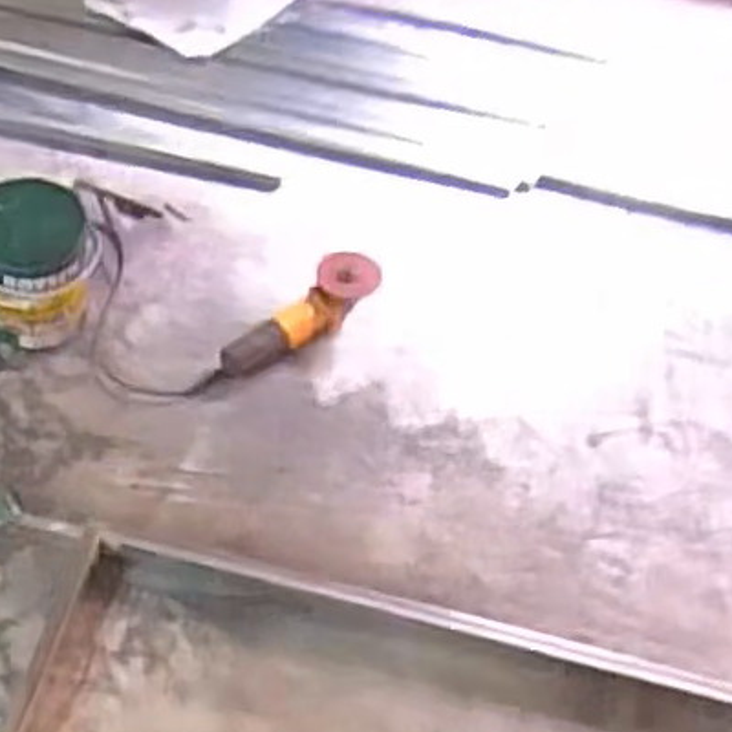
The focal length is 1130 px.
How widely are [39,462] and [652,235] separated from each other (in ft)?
3.329

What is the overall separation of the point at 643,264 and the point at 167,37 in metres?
0.880

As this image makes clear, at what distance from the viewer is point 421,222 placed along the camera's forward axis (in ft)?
6.250

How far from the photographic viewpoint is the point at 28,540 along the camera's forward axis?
4.820 ft

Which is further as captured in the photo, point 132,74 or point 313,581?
point 132,74

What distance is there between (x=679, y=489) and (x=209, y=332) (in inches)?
28.64

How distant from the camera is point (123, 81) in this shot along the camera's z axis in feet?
6.551

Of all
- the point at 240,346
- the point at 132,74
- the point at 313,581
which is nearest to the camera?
the point at 313,581

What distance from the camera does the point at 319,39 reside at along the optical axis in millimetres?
2053

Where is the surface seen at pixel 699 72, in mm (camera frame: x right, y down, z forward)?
(556, -487, 2135)

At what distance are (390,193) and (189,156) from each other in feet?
1.109

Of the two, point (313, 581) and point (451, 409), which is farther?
point (451, 409)

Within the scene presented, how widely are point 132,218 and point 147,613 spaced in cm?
69.2

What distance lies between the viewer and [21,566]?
1.447m

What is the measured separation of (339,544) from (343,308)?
35.8 centimetres

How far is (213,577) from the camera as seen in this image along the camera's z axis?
1.486 m

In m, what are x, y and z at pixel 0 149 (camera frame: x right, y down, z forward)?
(-0.617, -0.363, 1.907)

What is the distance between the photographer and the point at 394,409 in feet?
5.512

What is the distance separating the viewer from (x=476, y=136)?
202.1 centimetres

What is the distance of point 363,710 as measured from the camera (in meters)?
1.376

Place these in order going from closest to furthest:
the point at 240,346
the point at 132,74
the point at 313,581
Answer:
the point at 313,581 → the point at 240,346 → the point at 132,74

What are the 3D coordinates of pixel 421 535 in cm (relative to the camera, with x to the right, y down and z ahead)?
(7.5, 23.8, 158.8)
